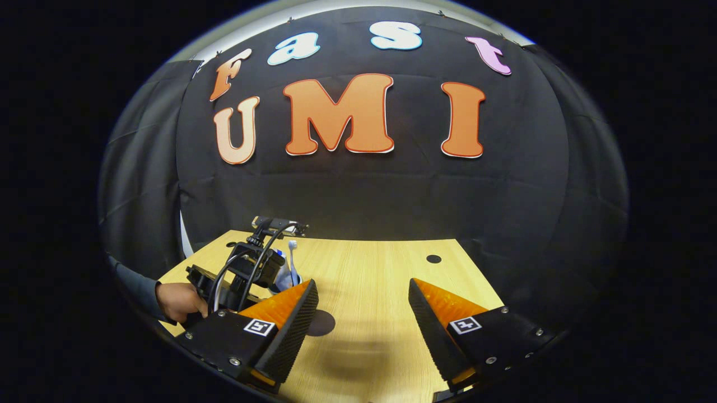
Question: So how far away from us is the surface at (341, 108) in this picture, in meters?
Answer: 0.453

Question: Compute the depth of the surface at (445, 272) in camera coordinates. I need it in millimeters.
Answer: 524

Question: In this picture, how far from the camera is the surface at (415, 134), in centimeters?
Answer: 48.1

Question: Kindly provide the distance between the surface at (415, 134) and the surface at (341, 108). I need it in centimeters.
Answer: 23.9

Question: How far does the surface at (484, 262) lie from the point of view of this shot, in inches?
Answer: 25.7

